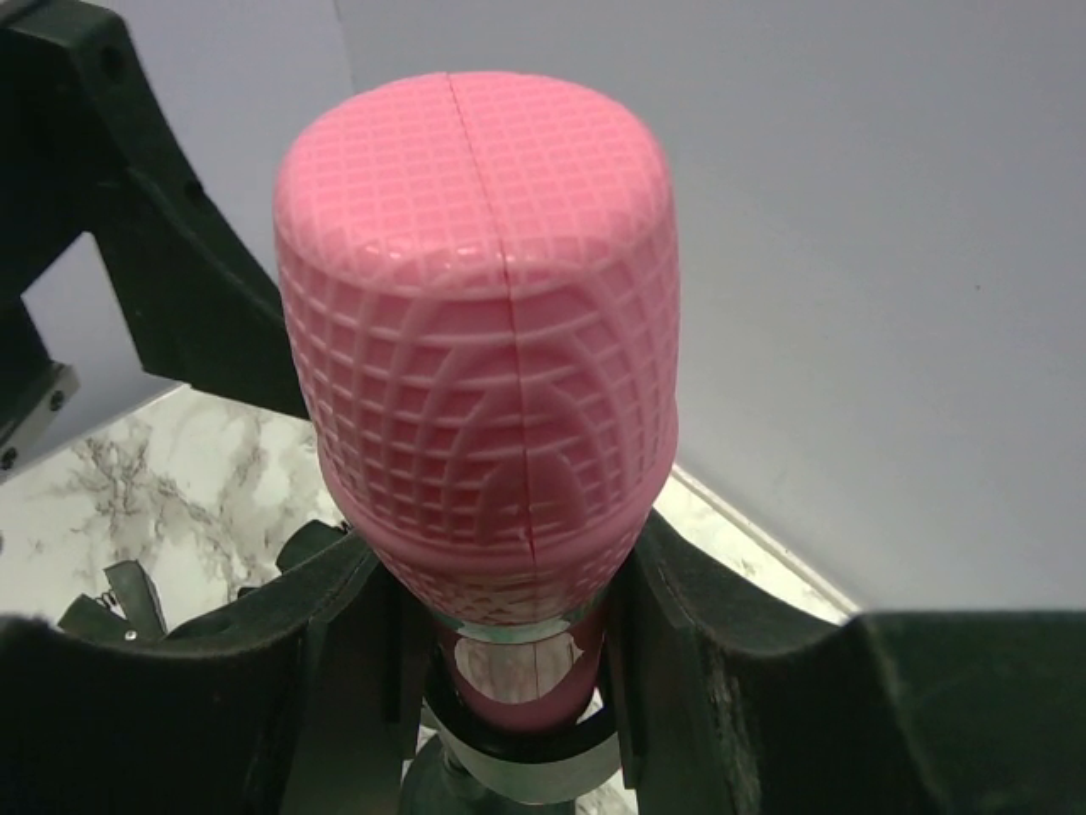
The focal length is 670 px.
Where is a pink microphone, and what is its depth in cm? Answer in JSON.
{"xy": [477, 241], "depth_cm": 5.8}
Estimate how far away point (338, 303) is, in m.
0.061
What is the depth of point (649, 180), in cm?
6.7
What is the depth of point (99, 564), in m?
0.520
